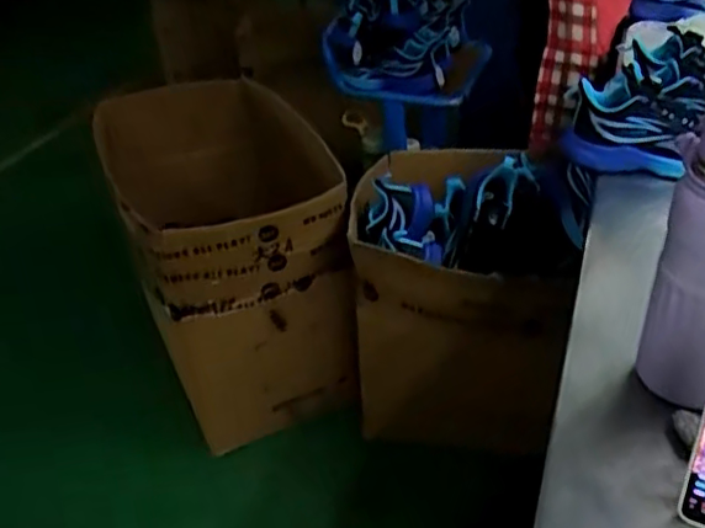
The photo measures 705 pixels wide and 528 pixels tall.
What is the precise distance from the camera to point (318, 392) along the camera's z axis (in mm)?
1544

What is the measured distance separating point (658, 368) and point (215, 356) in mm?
1014

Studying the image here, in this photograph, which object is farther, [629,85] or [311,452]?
[311,452]

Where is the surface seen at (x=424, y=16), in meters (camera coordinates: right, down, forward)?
(0.169, -0.581, 1.715)

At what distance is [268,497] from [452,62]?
41.92 inches

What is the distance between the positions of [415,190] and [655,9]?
0.68 metres

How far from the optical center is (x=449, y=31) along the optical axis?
5.981 ft

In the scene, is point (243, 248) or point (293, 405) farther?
point (293, 405)

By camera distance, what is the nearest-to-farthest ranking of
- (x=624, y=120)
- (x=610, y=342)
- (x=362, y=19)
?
(x=610, y=342) < (x=624, y=120) < (x=362, y=19)

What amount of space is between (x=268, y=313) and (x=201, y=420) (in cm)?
30.0

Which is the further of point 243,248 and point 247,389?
point 247,389

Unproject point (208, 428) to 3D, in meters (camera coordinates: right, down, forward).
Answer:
(-0.291, 0.338, 1.542)

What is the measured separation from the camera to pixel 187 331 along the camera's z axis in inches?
54.45

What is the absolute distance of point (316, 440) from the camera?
1541 millimetres

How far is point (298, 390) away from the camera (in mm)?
1534

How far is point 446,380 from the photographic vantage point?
4.442 ft

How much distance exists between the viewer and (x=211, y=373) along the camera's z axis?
1490mm

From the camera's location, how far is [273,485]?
59.84 inches

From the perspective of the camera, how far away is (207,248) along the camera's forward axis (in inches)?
49.96

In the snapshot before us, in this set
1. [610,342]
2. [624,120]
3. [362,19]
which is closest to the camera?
[610,342]

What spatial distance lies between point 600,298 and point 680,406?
16.7cm

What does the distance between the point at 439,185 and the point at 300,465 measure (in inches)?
25.74

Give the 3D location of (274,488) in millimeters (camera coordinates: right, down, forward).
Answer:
(-157, 456, 1518)
